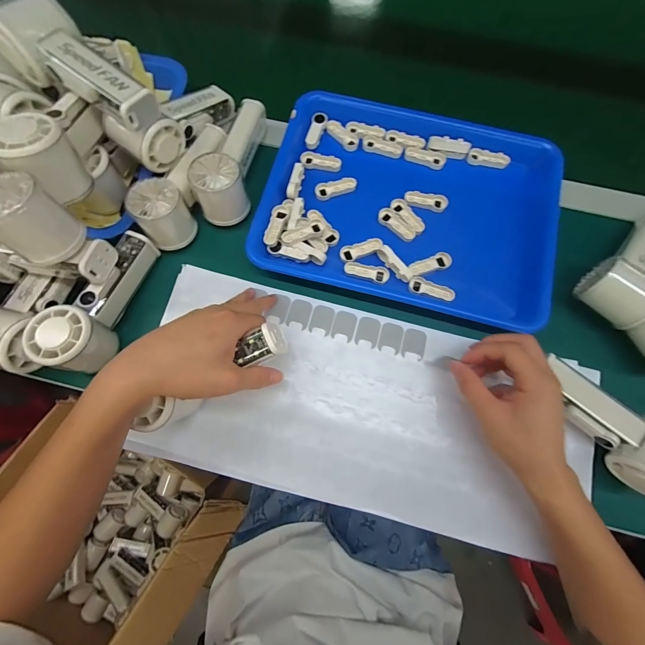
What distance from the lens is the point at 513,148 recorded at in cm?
38.5

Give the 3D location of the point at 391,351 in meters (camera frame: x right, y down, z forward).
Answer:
(0.076, 0.032, 0.345)

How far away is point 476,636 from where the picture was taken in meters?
0.734

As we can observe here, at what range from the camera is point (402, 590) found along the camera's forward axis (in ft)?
1.243

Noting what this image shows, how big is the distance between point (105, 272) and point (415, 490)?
37.8 centimetres

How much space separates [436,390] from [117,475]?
98.1 centimetres

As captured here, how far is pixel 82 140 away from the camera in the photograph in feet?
1.036

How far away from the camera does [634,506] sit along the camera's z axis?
405mm

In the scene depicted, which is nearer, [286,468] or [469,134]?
[286,468]

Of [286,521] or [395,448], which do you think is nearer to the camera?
[395,448]

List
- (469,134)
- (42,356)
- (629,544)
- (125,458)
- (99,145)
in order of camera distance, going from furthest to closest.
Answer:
1. (125,458)
2. (629,544)
3. (469,134)
4. (99,145)
5. (42,356)

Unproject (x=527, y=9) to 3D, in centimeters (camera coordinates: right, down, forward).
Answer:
(41.8, -63.8, 63.7)

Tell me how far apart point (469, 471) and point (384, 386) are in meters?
0.115

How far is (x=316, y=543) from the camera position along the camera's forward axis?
39.2 centimetres

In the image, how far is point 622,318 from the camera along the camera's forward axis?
1.042 feet

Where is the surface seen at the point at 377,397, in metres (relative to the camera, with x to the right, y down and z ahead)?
(0.059, 0.079, 0.331)

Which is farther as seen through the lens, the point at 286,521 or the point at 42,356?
the point at 286,521

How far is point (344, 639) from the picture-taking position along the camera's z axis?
318 mm

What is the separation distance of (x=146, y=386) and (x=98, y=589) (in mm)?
964

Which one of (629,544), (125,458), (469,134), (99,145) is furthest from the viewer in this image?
(125,458)

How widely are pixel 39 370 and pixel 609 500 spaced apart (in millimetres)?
733

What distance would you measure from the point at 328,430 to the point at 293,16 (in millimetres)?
1039

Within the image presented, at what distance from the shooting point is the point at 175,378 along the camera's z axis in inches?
9.18
